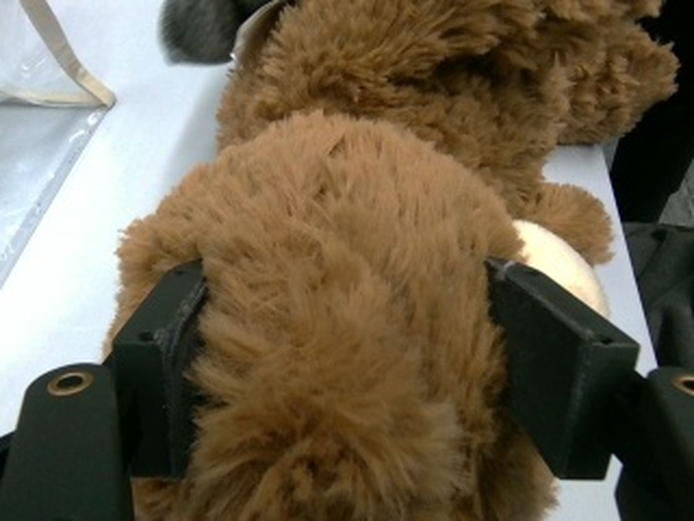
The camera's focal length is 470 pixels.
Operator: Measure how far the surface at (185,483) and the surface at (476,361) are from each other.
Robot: Roughly 53mm.
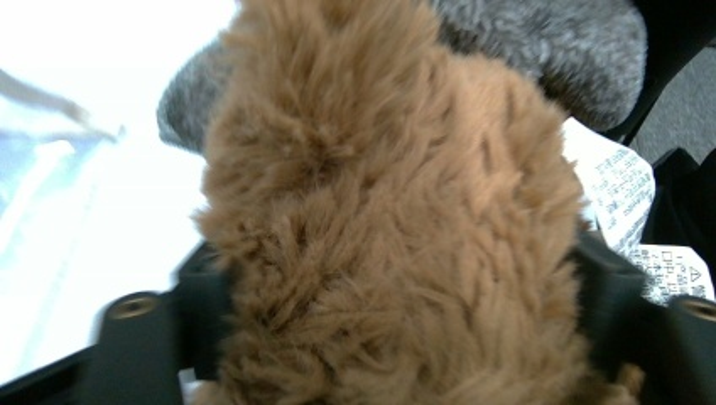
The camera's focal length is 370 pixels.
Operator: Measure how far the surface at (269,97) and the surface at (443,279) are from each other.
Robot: Roughly 49mm.
